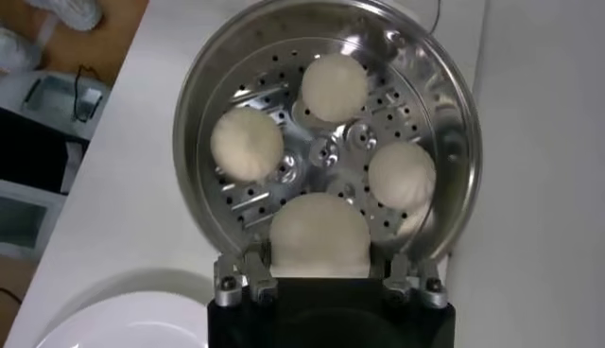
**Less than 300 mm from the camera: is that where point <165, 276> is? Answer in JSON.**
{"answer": false}

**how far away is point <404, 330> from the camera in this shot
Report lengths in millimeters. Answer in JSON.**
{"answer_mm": 131}

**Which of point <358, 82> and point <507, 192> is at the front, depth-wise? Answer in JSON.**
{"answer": "point <358, 82>"}

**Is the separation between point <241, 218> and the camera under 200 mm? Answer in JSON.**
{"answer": false}

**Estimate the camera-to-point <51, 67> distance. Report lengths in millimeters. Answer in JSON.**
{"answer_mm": 1205}

